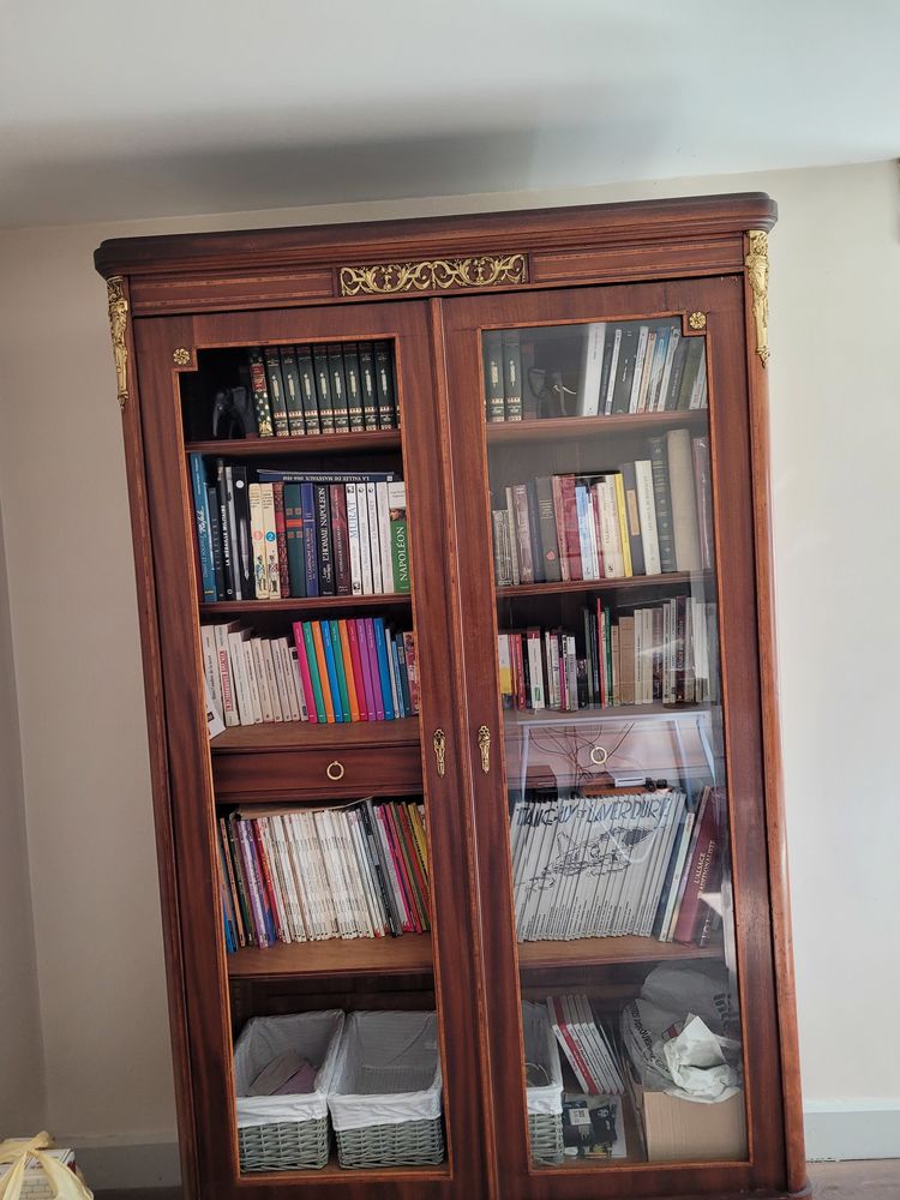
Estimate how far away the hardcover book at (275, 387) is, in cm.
204.5
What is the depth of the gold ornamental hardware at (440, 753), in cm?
182.2
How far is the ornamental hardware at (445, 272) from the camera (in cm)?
176.8
